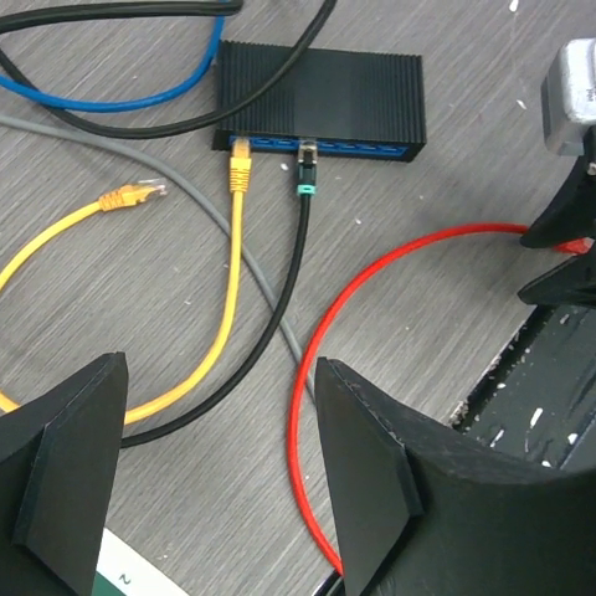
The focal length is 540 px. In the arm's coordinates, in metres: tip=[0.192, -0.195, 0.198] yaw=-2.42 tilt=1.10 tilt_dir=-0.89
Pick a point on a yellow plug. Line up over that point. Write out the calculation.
Yellow plug: at (130, 195)
Where the gripper would land: (199, 396)
Gap right in the image ≈ -0.045 m
Gap up in the image ≈ 0.126 m
Image right, in the arm's axes = (cos(yaw), sin(yaw)) = (cos(-2.42), sin(-2.42)) = (-0.751, -0.661)
Image up, in the arm's axes = (-sin(yaw), cos(yaw)) = (0.661, -0.751)
Move = gap right × image right + gap up × image up = -0.045 × (-0.751, -0.661) + 0.126 × (0.661, -0.751) = (0.117, -0.065) m
Goal = tip + move = (0.192, -0.195) + (0.117, -0.065) = (0.309, -0.260) m
Length of the move = √(0.117² + (-0.065)²) = 0.134 m
Lined up before moving (within 0.02 m)? 0.134 ≥ 0.02, so no
